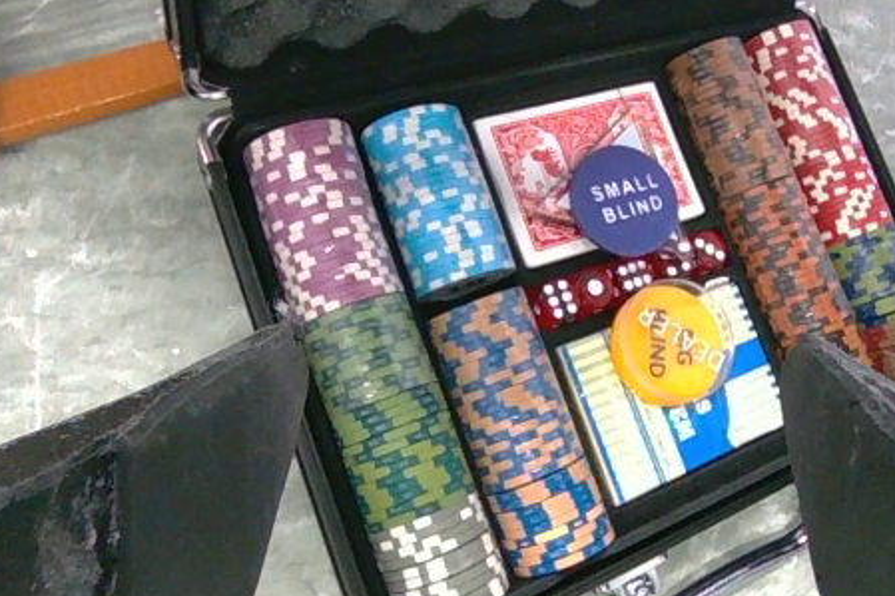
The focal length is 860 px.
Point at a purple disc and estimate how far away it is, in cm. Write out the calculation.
Location: (620, 182)
Edge pixels: (622, 146), (622, 256)
Apparent size = 256 - 146 = 110 px
True size ≈ 4.7 cm
Distance from the camera = focal length · true size / apparent size = 860 · 4.7 / 110 = 36.7 cm
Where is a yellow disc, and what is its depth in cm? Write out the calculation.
Location: (666, 327)
Edge pixels: (642, 290), (696, 399)
Apparent size = √((696 - 642)² + (399 - 290)²) = 122 px
True size ≈ 4.9 cm
Distance from the camera = focal length · true size / apparent size = 860 · 4.9 / 122 = 34.5 cm
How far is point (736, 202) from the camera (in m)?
0.378
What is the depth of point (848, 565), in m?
0.111
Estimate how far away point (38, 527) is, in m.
0.077
